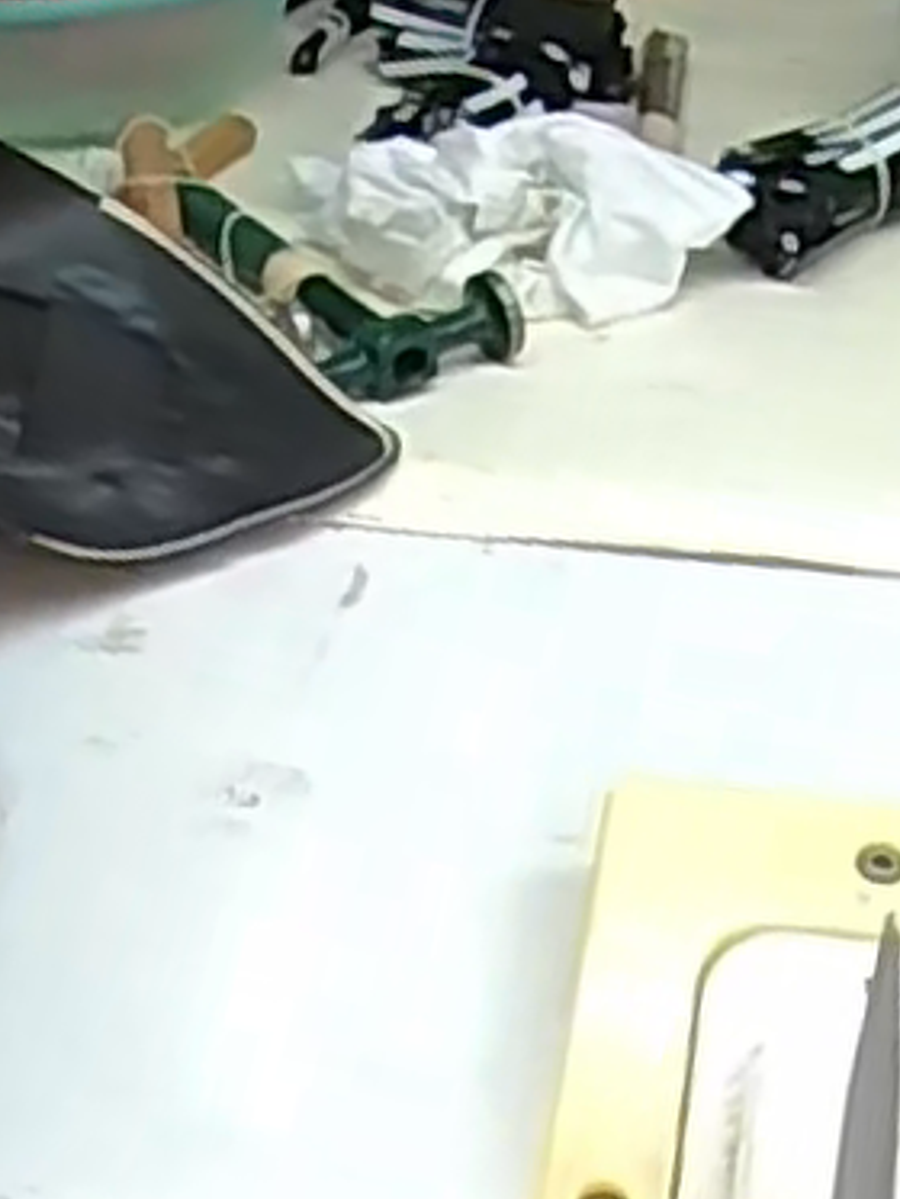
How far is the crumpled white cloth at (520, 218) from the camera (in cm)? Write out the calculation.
Edge pixels: (291, 159), (743, 215)
Real size ≈ 22.5 cm
Size in the image = √((743 − 291)² + (215 − 159)²) = 455 px
Focal length ≈ 1940 px
Distance from the camera = focal length × real size / size in the image = 1940 × 22.5 / 455 = 95.9 cm
